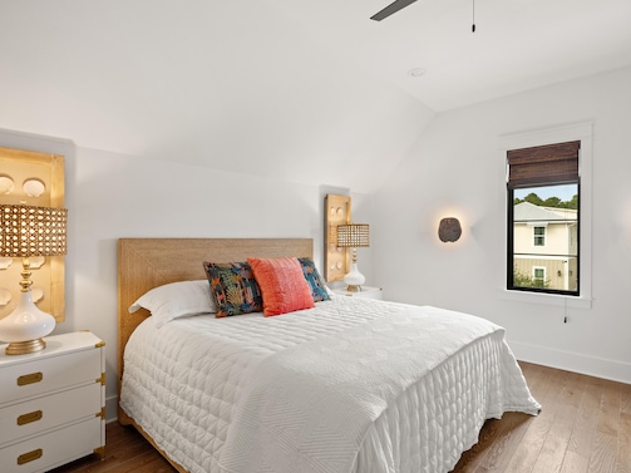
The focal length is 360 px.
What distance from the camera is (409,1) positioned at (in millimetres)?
1789

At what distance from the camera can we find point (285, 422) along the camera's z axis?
1.35 m

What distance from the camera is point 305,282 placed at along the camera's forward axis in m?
2.84

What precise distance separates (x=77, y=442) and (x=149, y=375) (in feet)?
1.52

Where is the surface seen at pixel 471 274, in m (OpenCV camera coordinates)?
(1.72, 0.42, 3.95)

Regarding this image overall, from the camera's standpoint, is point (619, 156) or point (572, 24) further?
point (619, 156)

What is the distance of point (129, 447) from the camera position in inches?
86.6

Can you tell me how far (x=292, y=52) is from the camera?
2.67 m

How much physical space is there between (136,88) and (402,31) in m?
1.82

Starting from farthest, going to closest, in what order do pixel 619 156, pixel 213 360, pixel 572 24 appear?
1. pixel 619 156
2. pixel 572 24
3. pixel 213 360

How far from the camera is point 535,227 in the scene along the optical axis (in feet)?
12.0

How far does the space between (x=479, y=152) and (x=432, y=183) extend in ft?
2.04

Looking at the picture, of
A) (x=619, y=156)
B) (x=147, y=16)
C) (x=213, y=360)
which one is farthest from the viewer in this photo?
(x=619, y=156)

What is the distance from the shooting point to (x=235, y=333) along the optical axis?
80.8 inches

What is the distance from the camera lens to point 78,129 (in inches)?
93.7

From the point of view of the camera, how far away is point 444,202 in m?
4.17

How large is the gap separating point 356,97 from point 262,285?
6.34 ft

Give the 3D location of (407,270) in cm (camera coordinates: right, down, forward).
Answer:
(115, 43, 451)

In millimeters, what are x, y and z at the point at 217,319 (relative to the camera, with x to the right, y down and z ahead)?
(-636, 545, 2398)

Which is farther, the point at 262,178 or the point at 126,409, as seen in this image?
the point at 262,178

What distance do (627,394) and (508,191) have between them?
2042 mm

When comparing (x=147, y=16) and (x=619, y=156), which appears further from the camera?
(x=619, y=156)

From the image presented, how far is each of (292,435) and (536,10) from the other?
9.29ft
